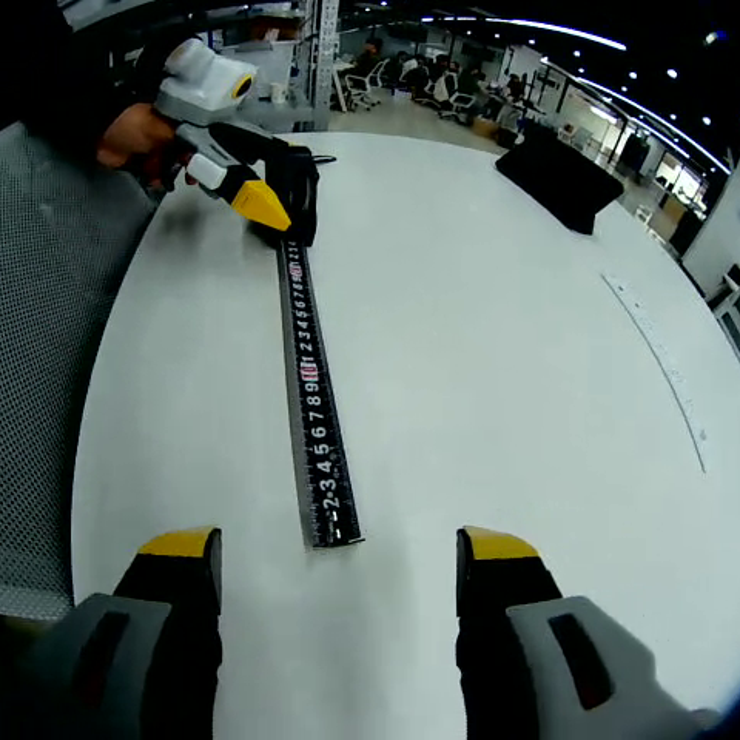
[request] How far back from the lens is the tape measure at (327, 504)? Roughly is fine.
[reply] I'd say 15 centimeters.
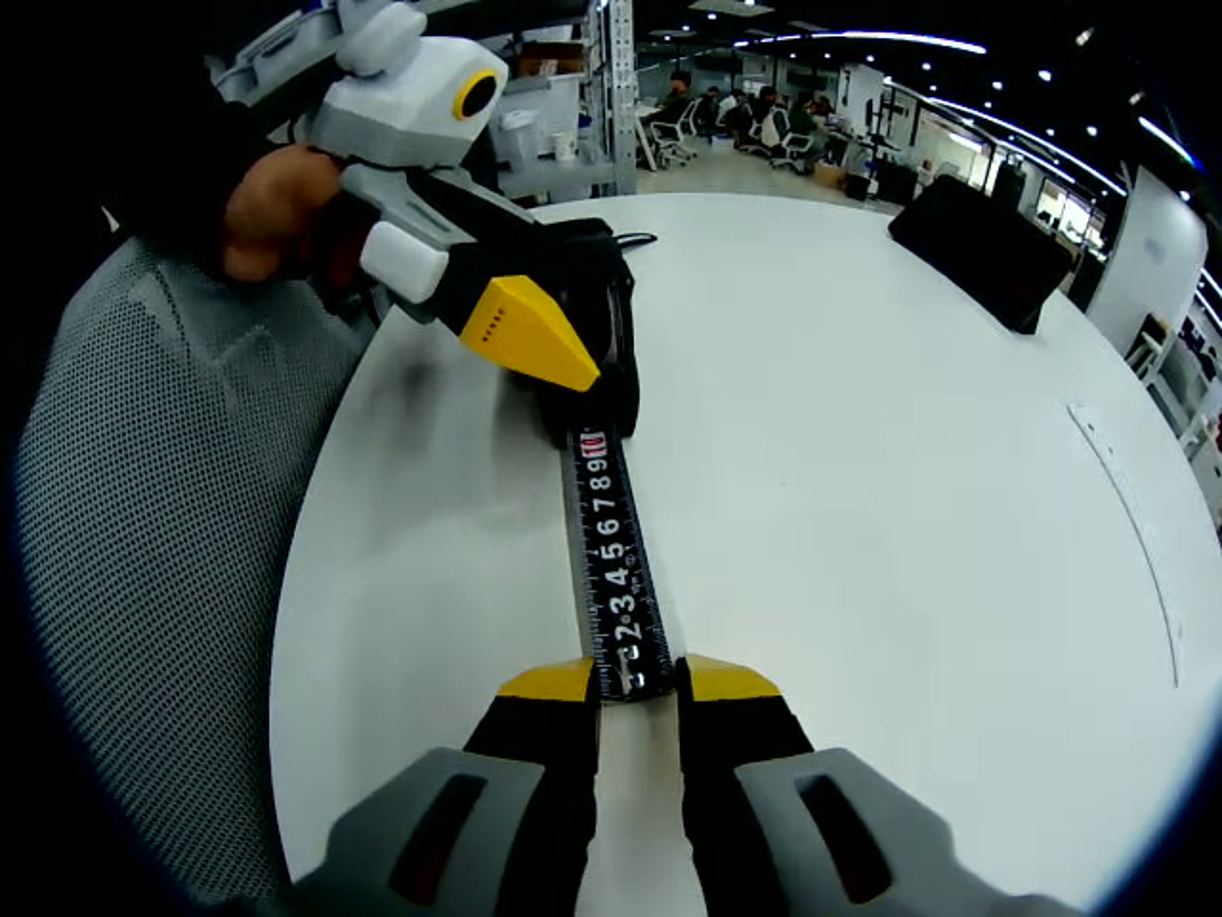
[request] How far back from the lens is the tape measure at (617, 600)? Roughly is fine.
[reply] I'd say 12 centimeters.
